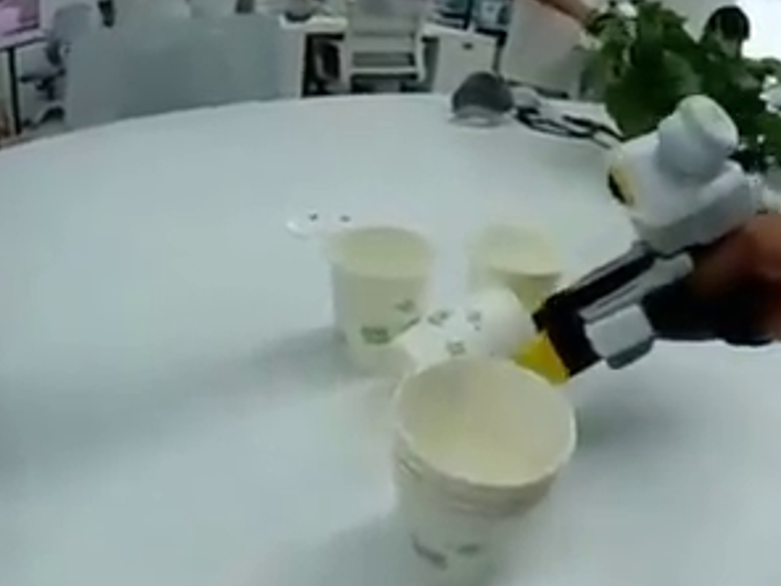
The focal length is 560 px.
Depth to the cup at <489, 436>, please. [cm]
approximately 23.4 cm
The cup at <489, 436>: how wide (cm)?
approximately 6.7 cm
